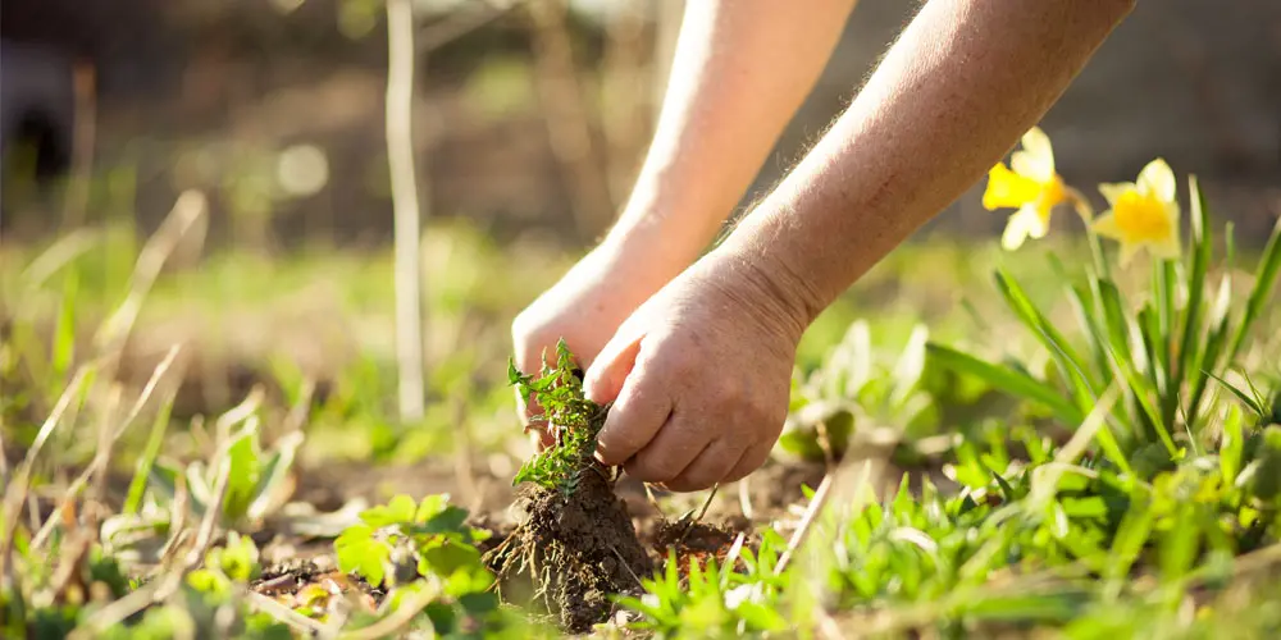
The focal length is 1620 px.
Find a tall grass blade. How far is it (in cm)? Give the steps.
Pixel: (1195, 286)
Opposite edges: (1188, 426), (1195, 178)
Apparent span = sqrt((1195 - 1188)^2 + (426 - 178)^2) = 248 px
True span: about 14.9 cm
Depth = focal length * true span / apparent span = 1620 * 14.9 / 248 = 97.3 cm
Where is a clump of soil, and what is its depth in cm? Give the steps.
Pixel: (571, 552)
Opposite edges: (486, 562), (639, 544)
Apparent span = sqrt((639 - 486)^2 + (562 - 544)^2) = 154 px
True span: about 8.5 cm
Depth = focal length * true span / apparent span = 1620 * 8.5 / 154 = 89.4 cm
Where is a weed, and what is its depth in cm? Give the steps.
Pixel: (561, 424)
Opposite edges: (560, 341), (565, 494)
Apparent span = sqrt((565 - 560)^2 + (494 - 341)^2) = 153 px
True span: about 8.5 cm
Depth = focal length * true span / apparent span = 1620 * 8.5 / 153 = 90.0 cm
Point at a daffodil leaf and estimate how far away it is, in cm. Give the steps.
Pixel: (1008, 382)
Opposite edges: (928, 346), (1084, 416)
Apparent span = sqrt((1084 - 928)^2 + (416 - 346)^2) = 171 px
True span: about 10.6 cm
Depth = focal length * true span / apparent span = 1620 * 10.6 / 171 = 100.4 cm
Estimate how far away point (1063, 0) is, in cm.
81.6
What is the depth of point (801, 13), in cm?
101.8
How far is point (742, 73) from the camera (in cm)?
99.9
